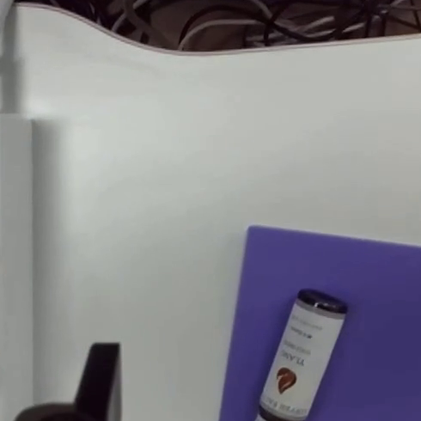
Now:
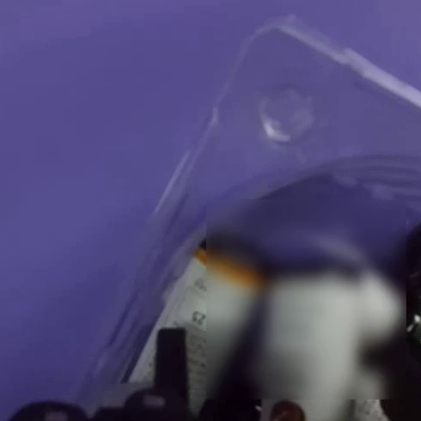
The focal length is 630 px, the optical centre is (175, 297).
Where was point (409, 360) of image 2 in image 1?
on the gripper
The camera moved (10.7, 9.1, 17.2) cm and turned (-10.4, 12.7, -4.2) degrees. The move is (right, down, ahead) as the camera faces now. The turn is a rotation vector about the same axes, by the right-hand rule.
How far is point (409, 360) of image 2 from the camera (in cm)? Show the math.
Match in image 1: it moves with the camera, so can't triangulate
Depth ≈ 15.3 cm
